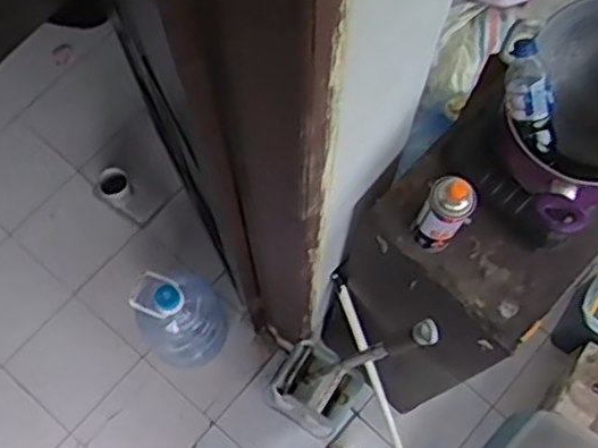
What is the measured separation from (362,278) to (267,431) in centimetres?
83.8

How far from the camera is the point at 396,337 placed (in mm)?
1565

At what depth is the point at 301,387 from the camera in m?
1.902

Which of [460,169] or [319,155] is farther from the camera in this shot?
[460,169]

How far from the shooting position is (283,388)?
195.4 centimetres

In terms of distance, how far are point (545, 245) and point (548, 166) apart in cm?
20.8

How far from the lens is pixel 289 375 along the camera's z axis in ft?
6.432

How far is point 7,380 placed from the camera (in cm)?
214.5

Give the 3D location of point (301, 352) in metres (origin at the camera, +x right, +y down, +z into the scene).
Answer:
(0.006, 0.339, 1.958)

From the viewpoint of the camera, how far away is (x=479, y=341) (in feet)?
4.275

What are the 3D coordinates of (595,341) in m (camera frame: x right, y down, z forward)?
(0.927, 0.369, 2.296)

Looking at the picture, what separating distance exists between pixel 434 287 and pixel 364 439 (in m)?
1.122

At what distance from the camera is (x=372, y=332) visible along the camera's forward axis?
1.637m

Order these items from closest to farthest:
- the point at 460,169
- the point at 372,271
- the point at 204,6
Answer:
the point at 204,6 < the point at 460,169 < the point at 372,271

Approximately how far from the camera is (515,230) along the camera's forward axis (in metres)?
1.264

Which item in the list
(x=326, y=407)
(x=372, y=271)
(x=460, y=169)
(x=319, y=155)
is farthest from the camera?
(x=326, y=407)

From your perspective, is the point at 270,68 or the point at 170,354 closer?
the point at 270,68

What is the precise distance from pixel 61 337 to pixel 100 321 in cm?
12.6

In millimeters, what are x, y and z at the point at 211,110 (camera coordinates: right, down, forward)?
(-106, -137, 903)

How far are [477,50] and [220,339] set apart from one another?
1124 mm

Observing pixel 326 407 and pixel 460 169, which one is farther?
pixel 326 407

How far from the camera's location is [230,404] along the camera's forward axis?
6.943ft

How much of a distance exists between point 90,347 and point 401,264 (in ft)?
3.950
